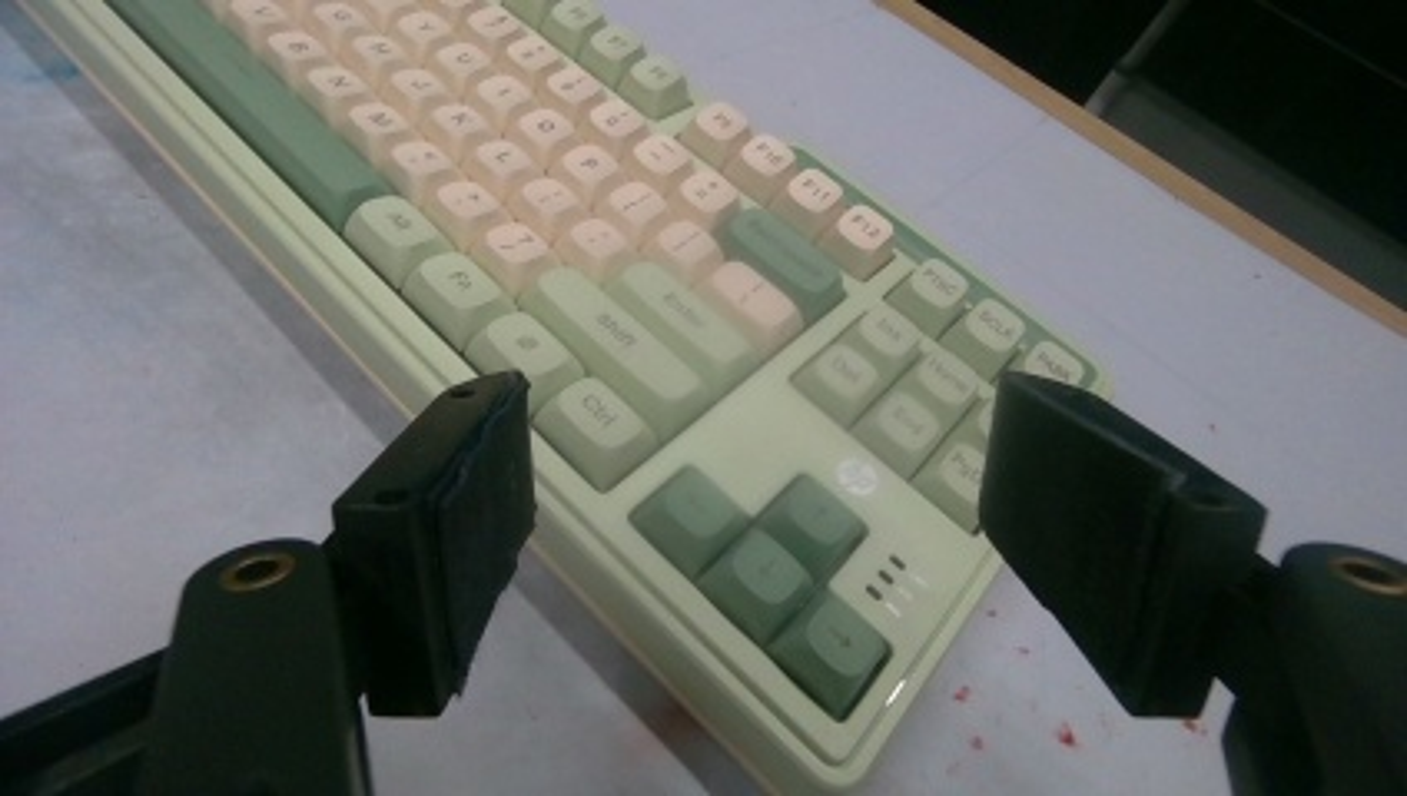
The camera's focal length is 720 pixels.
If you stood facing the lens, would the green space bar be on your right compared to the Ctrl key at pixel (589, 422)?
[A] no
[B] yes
B
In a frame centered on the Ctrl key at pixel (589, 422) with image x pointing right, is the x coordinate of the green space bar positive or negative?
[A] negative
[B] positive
A
